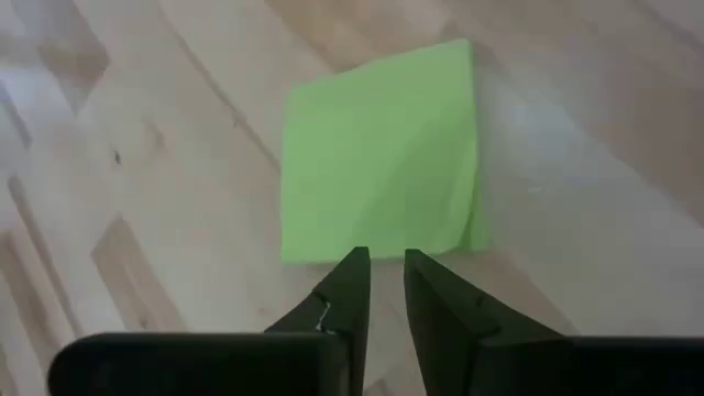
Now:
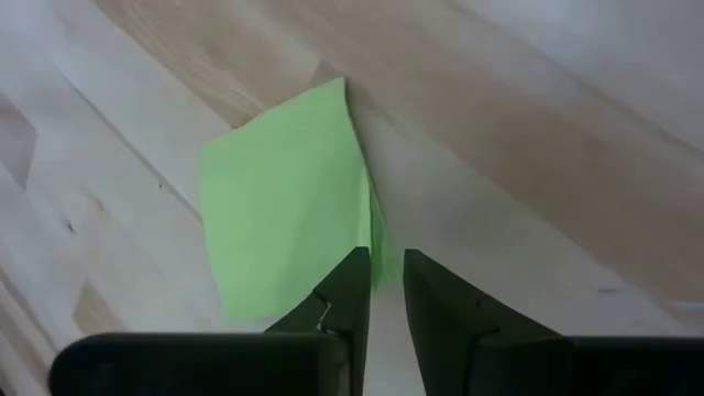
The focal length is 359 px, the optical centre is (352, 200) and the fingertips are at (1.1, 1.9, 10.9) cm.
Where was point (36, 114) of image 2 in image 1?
[115, 43]
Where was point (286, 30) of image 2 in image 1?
out of view
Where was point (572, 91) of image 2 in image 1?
out of view
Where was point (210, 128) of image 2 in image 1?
[310, 71]
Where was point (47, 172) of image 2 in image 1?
[109, 101]
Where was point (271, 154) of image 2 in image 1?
[375, 102]
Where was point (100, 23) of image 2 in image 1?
out of view
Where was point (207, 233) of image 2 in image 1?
[281, 177]
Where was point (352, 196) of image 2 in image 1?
[457, 154]
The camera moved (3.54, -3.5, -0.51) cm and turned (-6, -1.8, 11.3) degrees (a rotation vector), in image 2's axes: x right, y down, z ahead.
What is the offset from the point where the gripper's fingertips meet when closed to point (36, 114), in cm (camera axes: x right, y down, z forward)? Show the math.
Same point in image 1: (115, 43)
Lens distortion: small
With the camera's turn undone = (115, 43) rotated by (6, 1.8, -11.3) degrees = (90, 51)
Disparity in y = 51 - 114 = -63 px
Pixels from centre = 51 - 200 = -149 px
Depth = (focal length * move down - pixels from centre * move ahead) / disparity = (359 * (-3.5) - (-149) * (-0.51)) / (-63) = (-1256.5 - 75.99) / (-63) = -1332.49 / (-63) = 21.2 cm
Right of the camera ≈ -18.9 cm
Down from the camera ≈ -5.1 cm
Offset = (right, down, depth) - fingertips = (-18.9, -5.1, 21.2) - (1.1, 1.9, 10.9) = (-20.0, -7.0, 10.3) cm
Is that point where the fingertips would close? no
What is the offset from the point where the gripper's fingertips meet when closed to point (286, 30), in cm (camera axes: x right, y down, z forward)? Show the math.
Same point in image 1: out of view, so can't triangulate
Depth ≈ 12.9 cm
Right of the camera = (x - centre x) * depth / focal length = (286 - 352) * 12.9 / 359 = -2.4 cm
Down from the camera = (y - centre y) * depth / focal length = (30 - 200) * 12.9 / 359 = -6.1 cm
Offset = (right, down, depth) - fingertips = (-2.4, -6.1, 12.9) - (1.1, 1.9, 10.9) = (-3.5, -8.0, 2.0) cm
Is that point where the fingertips would close? no
